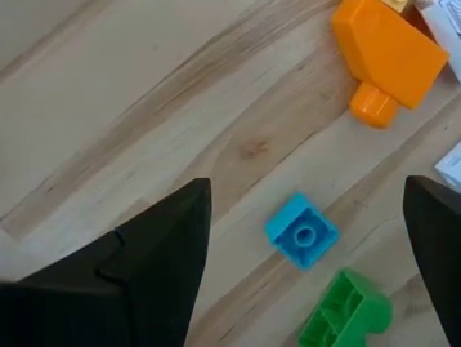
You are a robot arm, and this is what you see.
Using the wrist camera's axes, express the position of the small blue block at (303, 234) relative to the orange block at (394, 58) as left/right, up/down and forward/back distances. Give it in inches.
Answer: 1.9 in left, 4.0 in down, 1.1 in forward
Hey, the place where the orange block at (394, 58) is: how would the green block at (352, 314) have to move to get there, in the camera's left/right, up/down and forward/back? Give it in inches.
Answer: 0.6 in right, 6.1 in up, 1.4 in back
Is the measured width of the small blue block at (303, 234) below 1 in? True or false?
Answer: false
